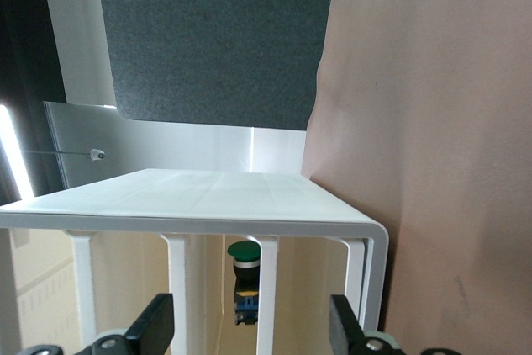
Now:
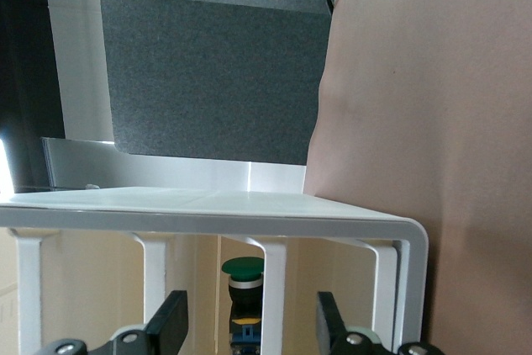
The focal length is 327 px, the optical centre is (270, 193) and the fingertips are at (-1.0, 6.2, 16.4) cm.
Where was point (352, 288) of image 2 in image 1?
[331, 271]
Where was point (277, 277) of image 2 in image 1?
[271, 265]
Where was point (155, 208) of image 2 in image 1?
[174, 213]
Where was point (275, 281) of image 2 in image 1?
[269, 269]
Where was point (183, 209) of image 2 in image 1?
[196, 214]
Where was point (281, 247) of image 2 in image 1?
[273, 243]
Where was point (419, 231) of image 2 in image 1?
[382, 231]
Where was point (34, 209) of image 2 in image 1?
[84, 216]
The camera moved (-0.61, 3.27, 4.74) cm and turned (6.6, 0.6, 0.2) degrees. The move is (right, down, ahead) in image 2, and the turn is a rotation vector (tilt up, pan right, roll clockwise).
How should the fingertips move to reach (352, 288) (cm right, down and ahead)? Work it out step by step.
In image 1: (331, 271)
Lens distortion: small
Corrected for the turn = (331, 271) rotated by (-6.6, -0.6, -0.2) degrees = (330, 312)
Parallax in y = 312 - 288 = 24 px
Pixels from centre = 312 - 193 = 119 px
Depth = (focal length * move down - pixels from centre * move ahead) / parallax = (327 * 3.27 - 119 * 4.74) / 24 = (1069.29 - 564.06) / 24 = 505.23 / 24 = 21.1 cm
Right of the camera = (x - centre x) * depth / focal length = (352 - 270) * 21.1 / 327 = 5.3 cm
Down from the camera = (y - centre y) * depth / focal length = (288 - 193) * 21.1 / 327 = 6.1 cm
From the fingertips = (right, down, depth) - fingertips = (5.3, 6.1, 21.1) - (-1.0, 6.2, 16.4) = (6.3, -0.1, 4.7) cm
Would the fingertips close on that exact spot? no
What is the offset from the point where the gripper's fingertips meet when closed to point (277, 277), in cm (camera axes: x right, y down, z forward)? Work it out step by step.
In image 1: (271, 265)
Lens distortion: small
Corrected for the turn = (271, 265) rotated by (-6.6, -0.6, -0.2) degrees = (268, 306)
Parallax in y = 306 - 277 = 29 px
Pixels from centre = 306 - 193 = 113 px
Depth = (focal length * move down - pixels from centre * move ahead) / parallax = (327 * 3.27 - 113 * 4.74) / 29 = (1069.29 - 535.62) / 29 = 533.67 / 29 = 18.4 cm
Right of the camera = (x - centre x) * depth / focal length = (277 - 270) * 18.4 / 327 = 0.4 cm
Down from the camera = (y - centre y) * depth / focal length = (277 - 193) * 18.4 / 327 = 4.7 cm
From the fingertips = (right, down, depth) - fingertips = (0.4, 4.7, 18.4) - (-1.0, 6.2, 16.4) = (1.4, -1.5, 2.0) cm
Would the fingertips close on that exact spot? no
